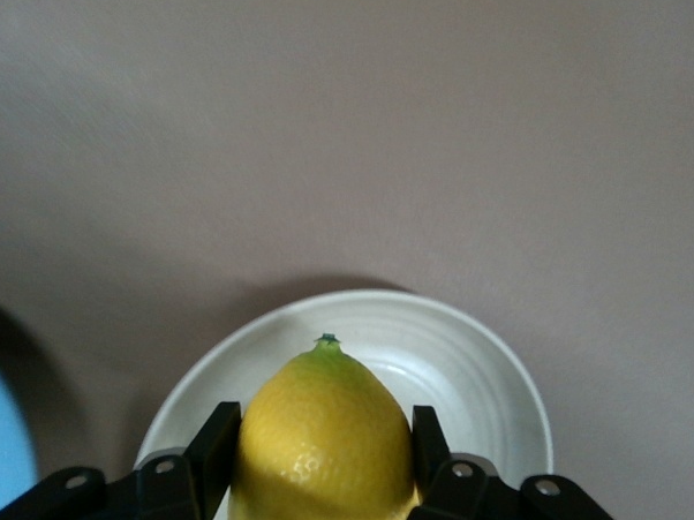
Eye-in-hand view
The cream plate at column 477, row 368 sits 213 mm from the camera.
Measured from the camera, the closer of the surface at column 357, row 352 and the yellow lemon at column 322, row 449 is the yellow lemon at column 322, row 449.
From the viewpoint of this photo, the surface at column 630, row 183 is 237 mm away.
The estimated depth of the surface at column 191, row 413 from the camera is 188 mm.
